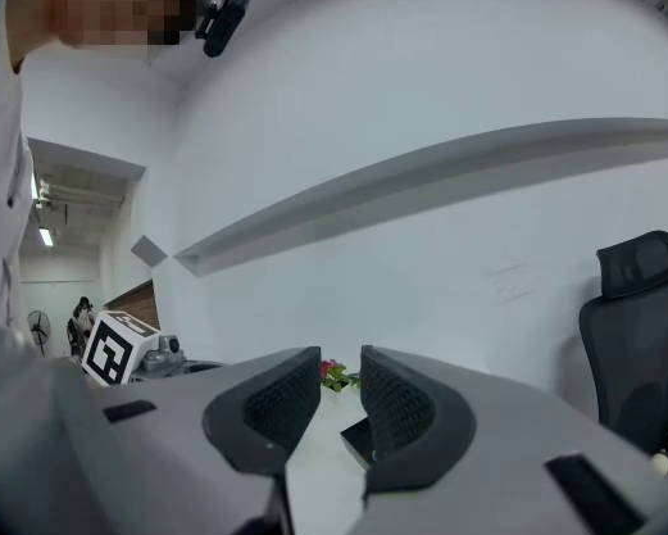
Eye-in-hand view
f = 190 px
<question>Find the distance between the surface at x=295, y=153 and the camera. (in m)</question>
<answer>0.619</answer>
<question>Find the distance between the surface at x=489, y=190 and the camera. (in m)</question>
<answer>0.515</answer>
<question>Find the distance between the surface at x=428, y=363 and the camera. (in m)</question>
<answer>0.079</answer>
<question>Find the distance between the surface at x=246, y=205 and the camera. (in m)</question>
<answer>0.713</answer>
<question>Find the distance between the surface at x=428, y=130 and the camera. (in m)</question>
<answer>0.450</answer>
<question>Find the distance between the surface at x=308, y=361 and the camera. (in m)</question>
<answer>0.098</answer>
